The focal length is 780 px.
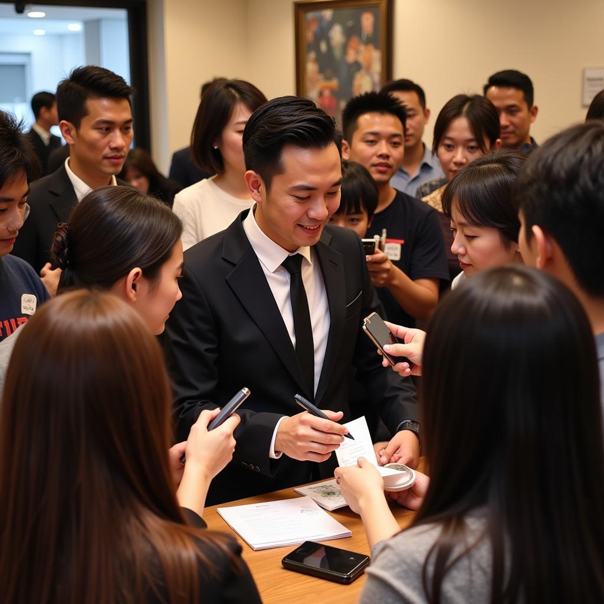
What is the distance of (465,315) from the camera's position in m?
1.06

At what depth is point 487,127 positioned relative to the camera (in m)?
4.05

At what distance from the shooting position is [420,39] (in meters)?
6.44

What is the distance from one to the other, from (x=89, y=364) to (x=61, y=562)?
11.2 inches

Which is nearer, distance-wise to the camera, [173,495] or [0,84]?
[173,495]

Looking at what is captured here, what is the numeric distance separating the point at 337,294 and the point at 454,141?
77.1 inches

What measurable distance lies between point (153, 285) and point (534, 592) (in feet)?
4.44

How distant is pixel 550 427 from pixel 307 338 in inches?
52.8

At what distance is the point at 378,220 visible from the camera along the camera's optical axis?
3.59 meters

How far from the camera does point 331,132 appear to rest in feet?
7.73

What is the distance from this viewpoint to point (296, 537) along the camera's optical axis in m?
1.83

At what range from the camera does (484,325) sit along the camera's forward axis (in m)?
1.04

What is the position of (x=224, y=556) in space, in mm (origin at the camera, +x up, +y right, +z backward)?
(-379, -115, -1154)

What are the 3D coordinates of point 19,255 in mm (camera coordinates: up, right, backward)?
(194, -1184, -3252)

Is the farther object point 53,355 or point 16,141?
point 16,141

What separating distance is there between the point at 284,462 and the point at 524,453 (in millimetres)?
1332

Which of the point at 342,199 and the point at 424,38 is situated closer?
the point at 342,199

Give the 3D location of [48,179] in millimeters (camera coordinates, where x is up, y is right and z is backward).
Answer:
(553, -1144, -3500)

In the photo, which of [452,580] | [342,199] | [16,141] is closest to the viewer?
[452,580]

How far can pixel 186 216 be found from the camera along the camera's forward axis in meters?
3.51

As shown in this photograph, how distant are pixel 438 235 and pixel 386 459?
5.50 feet

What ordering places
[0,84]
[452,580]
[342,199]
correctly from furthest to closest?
[0,84] > [342,199] > [452,580]

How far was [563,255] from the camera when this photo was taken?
1.40 meters
